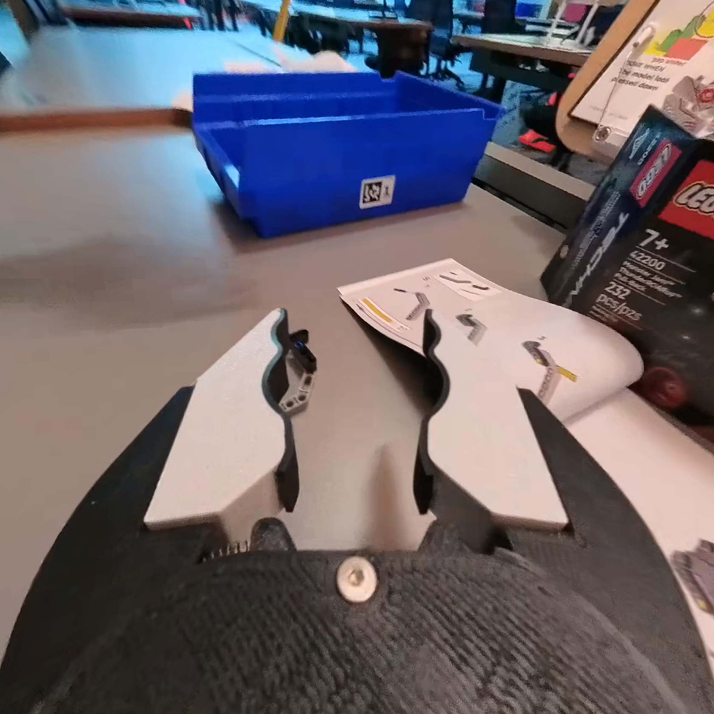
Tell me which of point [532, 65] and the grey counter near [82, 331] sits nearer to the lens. The grey counter near [82, 331]
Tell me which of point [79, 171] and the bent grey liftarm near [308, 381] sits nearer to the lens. The bent grey liftarm near [308, 381]
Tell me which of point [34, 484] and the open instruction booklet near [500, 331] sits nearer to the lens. Point [34, 484]
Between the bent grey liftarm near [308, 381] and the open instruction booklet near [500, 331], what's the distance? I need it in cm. 12.8 centimeters
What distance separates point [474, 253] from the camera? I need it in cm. 34.2 centimeters
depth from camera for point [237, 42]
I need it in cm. 117.2 centimeters
